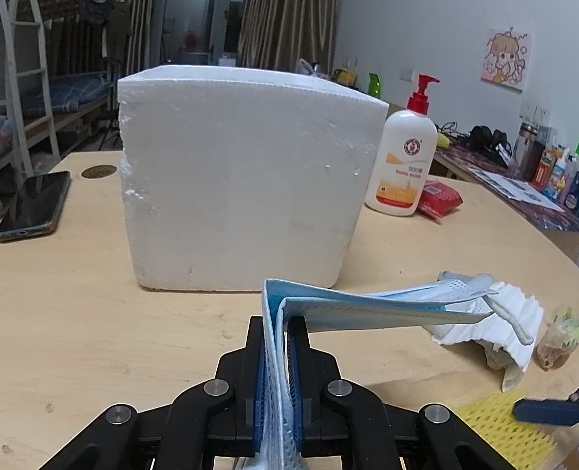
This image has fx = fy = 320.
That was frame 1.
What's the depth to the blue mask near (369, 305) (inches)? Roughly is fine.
4 in.
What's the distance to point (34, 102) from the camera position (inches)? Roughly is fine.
79 in.
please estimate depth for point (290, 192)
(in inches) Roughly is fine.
8 in.
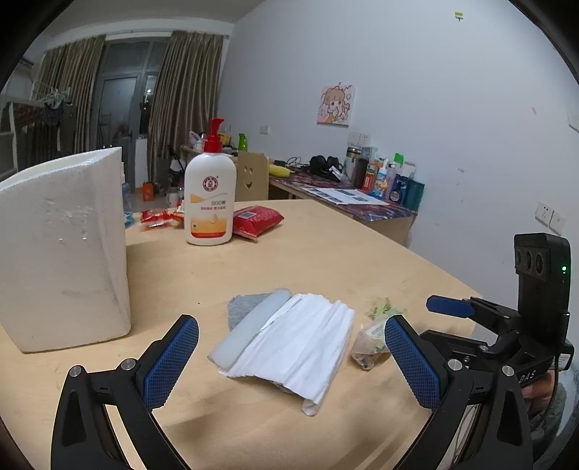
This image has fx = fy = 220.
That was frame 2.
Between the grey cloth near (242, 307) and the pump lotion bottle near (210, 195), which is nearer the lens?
The grey cloth.
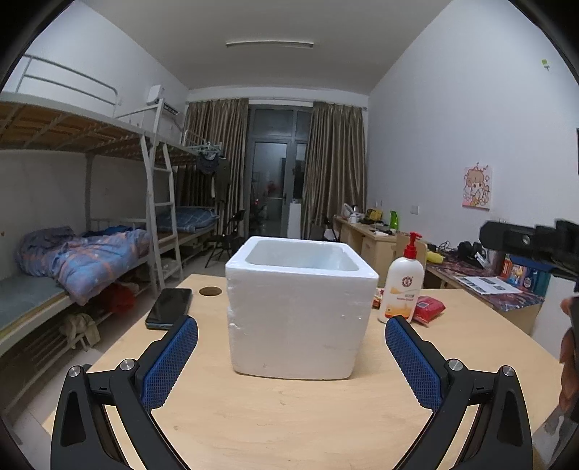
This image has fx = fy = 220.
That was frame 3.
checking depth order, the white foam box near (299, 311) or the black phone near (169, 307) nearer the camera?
The white foam box.
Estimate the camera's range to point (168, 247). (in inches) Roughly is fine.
76 in.
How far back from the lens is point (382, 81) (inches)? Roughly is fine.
100 in.
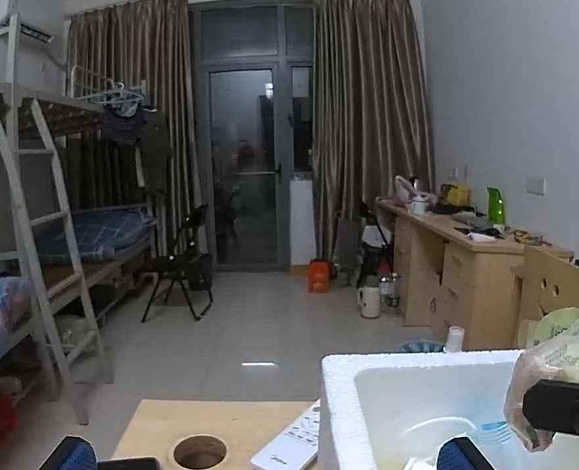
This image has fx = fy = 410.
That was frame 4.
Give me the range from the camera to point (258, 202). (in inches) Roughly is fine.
150 in.
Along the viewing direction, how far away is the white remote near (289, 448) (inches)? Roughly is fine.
14 in.
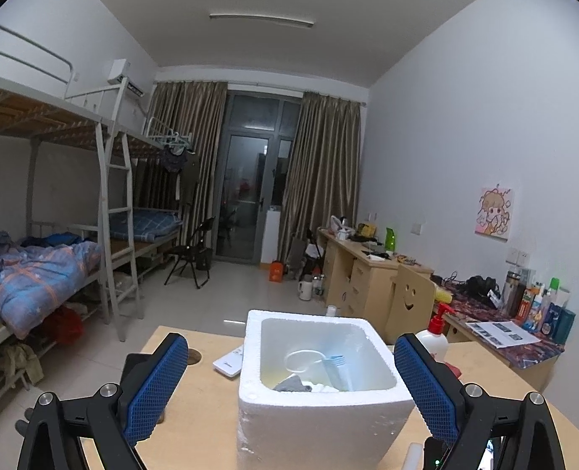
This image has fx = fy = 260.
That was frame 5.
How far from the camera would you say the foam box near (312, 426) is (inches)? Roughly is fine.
7 in.
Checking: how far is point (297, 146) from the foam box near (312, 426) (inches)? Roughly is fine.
146 in.
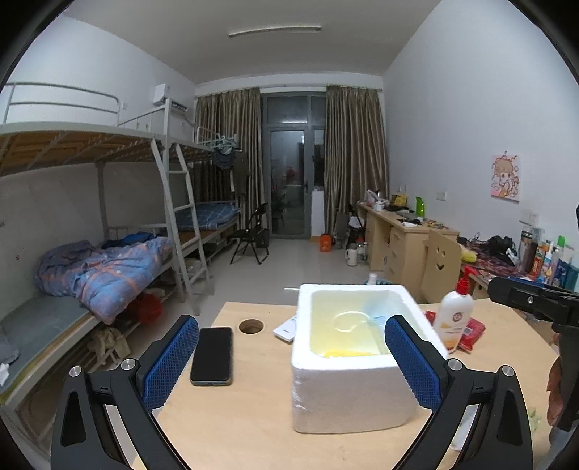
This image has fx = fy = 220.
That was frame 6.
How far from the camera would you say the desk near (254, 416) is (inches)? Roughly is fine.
11 in.
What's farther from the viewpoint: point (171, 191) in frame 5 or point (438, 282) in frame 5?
Point (171, 191) in frame 5.
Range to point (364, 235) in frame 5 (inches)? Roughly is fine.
115 in.
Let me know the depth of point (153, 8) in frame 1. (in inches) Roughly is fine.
104 in.
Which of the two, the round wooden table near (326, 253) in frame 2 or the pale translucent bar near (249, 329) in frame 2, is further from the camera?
The round wooden table.
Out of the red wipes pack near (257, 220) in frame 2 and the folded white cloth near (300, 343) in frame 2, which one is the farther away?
The red wipes pack.
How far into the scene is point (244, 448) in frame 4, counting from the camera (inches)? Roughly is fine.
15 in.
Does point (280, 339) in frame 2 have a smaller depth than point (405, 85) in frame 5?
Yes.
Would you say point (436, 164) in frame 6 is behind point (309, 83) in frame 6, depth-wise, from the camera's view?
No.
